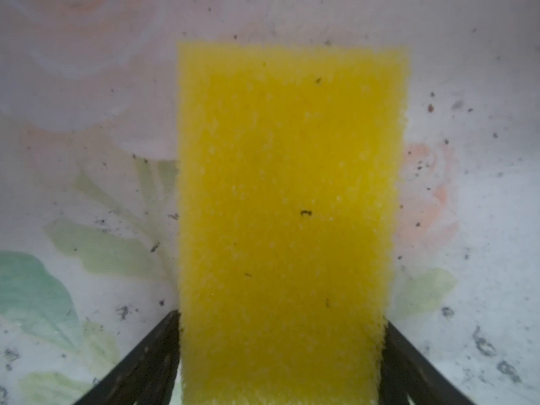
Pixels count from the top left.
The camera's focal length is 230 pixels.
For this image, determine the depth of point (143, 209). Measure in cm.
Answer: around 10 centimeters
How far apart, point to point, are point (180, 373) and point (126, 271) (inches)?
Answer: around 2 inches
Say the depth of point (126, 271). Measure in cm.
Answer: around 10 centimeters
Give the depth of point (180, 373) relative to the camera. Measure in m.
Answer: around 0.11 meters
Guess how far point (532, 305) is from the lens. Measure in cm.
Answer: around 10 centimeters
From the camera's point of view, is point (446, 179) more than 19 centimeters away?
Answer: no
